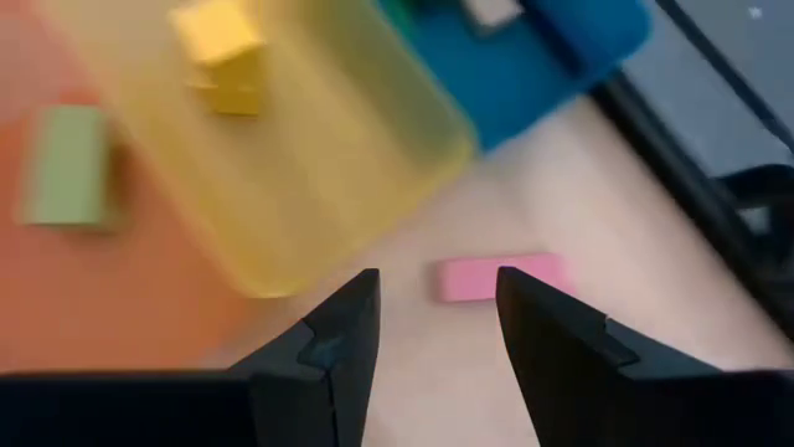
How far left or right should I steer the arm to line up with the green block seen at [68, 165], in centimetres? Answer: Something like 17.1 cm to the left.
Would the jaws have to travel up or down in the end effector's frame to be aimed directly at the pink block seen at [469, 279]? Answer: Go down.
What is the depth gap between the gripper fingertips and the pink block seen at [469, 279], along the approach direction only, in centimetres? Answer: Looks like 11.2 cm.
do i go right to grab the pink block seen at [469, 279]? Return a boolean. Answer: true
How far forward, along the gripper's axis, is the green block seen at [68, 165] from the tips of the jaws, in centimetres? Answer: The green block seen at [68, 165]: 9.6 cm.
